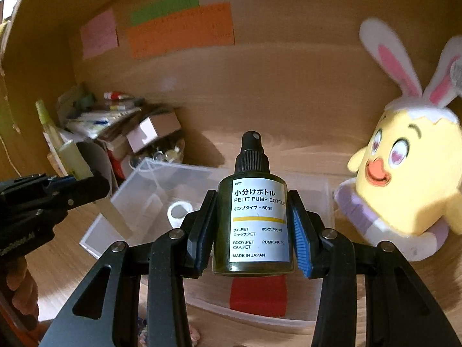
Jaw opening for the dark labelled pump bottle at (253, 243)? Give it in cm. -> 3.5 cm.
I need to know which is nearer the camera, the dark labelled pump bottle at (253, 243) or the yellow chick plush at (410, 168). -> The dark labelled pump bottle.
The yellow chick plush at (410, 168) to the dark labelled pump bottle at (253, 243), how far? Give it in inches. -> 6.4 in.
